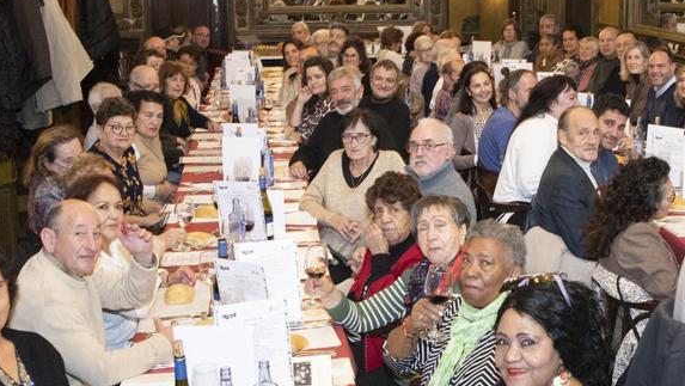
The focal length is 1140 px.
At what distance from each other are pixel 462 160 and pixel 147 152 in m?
2.41

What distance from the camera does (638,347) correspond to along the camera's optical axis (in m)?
4.17

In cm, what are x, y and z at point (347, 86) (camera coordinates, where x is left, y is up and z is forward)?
(-3, 67, 719)

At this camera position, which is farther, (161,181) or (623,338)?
(161,181)

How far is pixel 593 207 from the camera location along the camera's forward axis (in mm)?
5406

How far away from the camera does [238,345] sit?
324 cm

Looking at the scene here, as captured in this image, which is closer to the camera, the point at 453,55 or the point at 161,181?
the point at 161,181

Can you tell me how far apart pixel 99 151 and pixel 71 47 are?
7.16ft

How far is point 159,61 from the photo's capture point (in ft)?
34.0

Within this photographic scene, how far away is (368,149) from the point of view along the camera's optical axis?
605cm

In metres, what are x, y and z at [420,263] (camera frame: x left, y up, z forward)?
(-0.30, -0.28, 4.46)

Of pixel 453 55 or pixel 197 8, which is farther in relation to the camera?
pixel 197 8

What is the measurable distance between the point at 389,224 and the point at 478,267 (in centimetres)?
100

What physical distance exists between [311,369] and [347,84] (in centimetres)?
364

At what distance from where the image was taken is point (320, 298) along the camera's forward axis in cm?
439

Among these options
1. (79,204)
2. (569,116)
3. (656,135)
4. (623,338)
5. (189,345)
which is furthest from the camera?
(656,135)

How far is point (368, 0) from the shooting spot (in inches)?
692

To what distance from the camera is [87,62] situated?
8.59m

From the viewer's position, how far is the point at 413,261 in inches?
179

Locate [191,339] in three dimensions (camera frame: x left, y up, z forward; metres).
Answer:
(0.41, -0.41, 3.24)

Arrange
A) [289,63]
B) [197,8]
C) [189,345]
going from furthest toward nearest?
[197,8] > [289,63] > [189,345]

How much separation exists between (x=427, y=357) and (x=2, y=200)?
15.5 feet

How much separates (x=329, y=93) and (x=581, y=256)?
316cm
